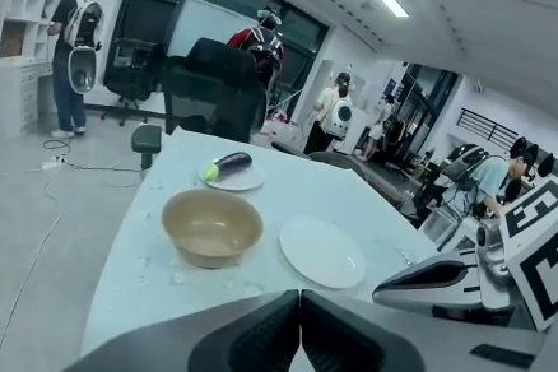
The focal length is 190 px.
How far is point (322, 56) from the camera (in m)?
3.07
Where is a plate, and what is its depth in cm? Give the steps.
Position in the image: (317, 250)
Edge pixels: (284, 226), (360, 280)
Span in pixels = √((360 - 284)² + (280 - 226)²) = 93 px
Actual span ≈ 14.8 cm
Distance from the camera = focal length × actual span / span in pixels = 190 × 14.8 / 93 = 30.2 cm
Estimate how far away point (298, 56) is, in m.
3.22
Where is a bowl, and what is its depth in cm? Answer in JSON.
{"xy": [210, 224], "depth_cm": 24.8}
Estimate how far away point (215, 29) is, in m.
2.39
